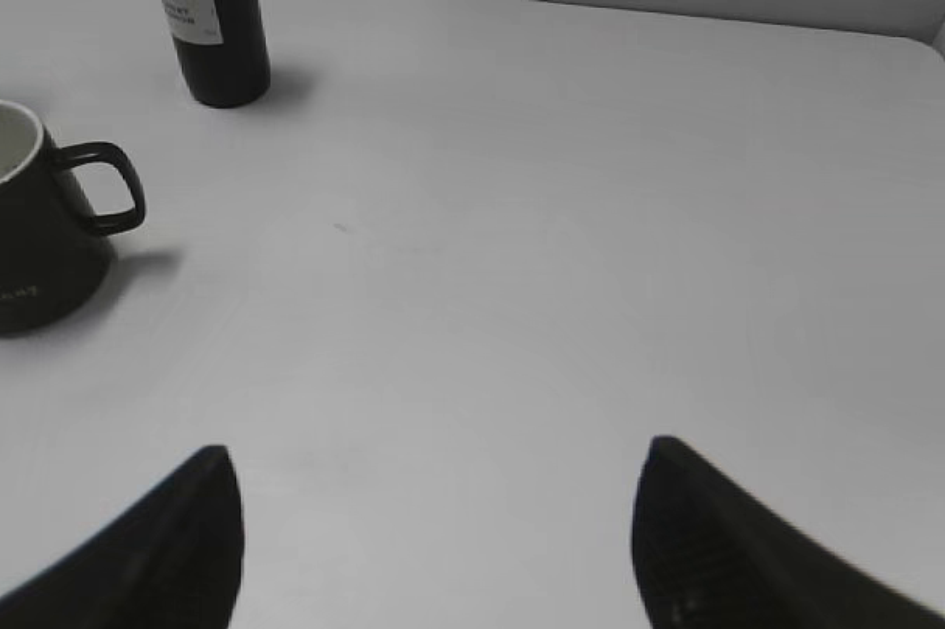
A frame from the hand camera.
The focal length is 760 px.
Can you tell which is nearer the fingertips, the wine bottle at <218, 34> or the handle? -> handle
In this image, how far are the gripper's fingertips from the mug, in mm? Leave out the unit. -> 321
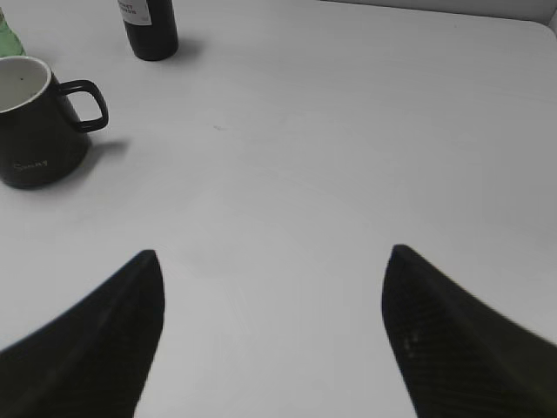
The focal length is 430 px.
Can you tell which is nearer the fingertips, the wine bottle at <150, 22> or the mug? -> mug
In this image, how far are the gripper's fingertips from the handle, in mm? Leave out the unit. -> 337
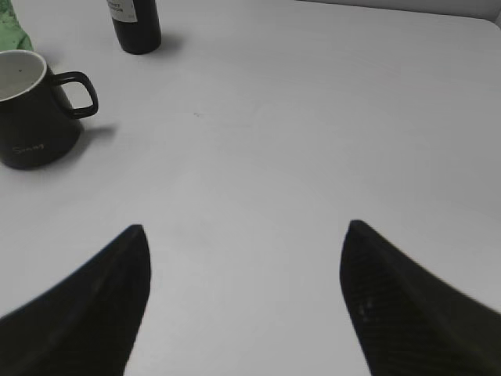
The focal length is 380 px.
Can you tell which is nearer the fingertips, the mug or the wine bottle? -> mug
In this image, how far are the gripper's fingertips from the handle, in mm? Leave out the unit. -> 335
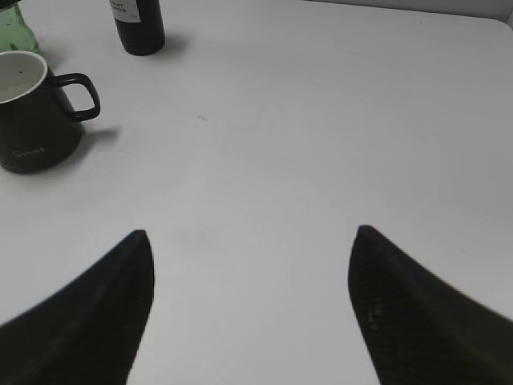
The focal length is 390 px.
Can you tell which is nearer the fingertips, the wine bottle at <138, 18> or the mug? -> mug
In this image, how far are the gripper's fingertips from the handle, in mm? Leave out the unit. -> 335
